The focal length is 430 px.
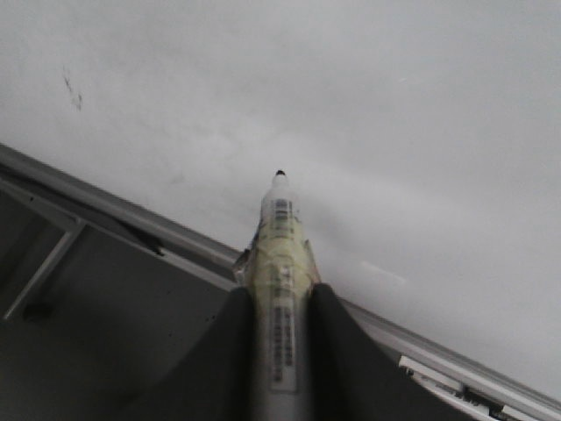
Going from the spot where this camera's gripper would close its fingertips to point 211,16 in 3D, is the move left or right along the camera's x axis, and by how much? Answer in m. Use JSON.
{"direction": "left", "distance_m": 0.040}

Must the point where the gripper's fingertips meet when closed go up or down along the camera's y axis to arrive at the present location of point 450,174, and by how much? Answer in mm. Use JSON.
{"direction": "up", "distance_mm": 45}

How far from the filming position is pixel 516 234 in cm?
21.7

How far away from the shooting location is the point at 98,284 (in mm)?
1223

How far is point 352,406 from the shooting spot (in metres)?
0.07

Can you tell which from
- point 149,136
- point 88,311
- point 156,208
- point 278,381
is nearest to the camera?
point 278,381

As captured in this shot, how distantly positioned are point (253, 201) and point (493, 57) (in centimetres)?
16.0

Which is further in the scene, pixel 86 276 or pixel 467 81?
pixel 86 276

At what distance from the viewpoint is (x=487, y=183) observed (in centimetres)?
21.1

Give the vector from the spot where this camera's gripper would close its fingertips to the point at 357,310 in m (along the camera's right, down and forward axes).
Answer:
(0.049, 0.042, 0.174)

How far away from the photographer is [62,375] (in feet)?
3.71

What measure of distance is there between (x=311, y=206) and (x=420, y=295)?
8.5 centimetres

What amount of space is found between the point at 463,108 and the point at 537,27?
4.2cm

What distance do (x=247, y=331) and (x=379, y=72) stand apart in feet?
0.51

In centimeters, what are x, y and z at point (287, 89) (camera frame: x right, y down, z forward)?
(0.2, -6.1, 23.5)

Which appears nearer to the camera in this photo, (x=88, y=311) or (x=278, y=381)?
(x=278, y=381)

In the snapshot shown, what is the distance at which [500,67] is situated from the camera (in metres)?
0.18

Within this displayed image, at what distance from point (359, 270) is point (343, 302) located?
0.108 feet

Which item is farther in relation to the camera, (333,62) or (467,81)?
(333,62)

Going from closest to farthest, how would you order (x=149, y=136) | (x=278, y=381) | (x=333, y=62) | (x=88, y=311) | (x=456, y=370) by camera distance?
(x=278, y=381) < (x=333, y=62) < (x=456, y=370) < (x=149, y=136) < (x=88, y=311)

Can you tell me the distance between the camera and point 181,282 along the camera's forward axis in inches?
47.28

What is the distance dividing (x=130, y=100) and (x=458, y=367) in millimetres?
274

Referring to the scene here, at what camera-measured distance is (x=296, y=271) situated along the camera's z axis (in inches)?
4.52

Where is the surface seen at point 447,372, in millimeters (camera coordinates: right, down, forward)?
(103, 108, 273)

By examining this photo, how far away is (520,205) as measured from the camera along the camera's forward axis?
209 millimetres

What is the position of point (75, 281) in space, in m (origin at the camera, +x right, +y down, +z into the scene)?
(-0.593, 0.230, 1.234)

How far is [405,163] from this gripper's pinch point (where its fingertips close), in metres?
0.14
